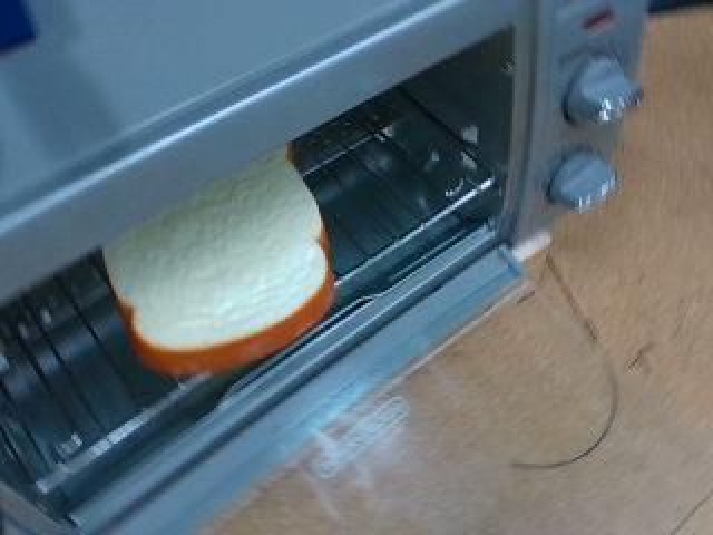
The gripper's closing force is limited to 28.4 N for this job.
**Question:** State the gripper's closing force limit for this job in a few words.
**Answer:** 28.4 N

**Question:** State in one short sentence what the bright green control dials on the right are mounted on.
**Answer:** The dials are grey, not bright green, and they are mounted on the appliance's front panel.

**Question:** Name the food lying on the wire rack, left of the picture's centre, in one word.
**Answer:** Bread

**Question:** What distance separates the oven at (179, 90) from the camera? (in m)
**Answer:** 0.244

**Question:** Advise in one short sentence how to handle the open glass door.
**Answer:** Avoid pressing down on the open glass door, and move it gently by its edge.

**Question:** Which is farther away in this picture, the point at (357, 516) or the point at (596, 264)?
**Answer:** point at (596, 264)

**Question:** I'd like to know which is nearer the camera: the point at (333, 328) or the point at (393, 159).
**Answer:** point at (333, 328)

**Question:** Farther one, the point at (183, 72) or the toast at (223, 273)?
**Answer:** toast at (223, 273)

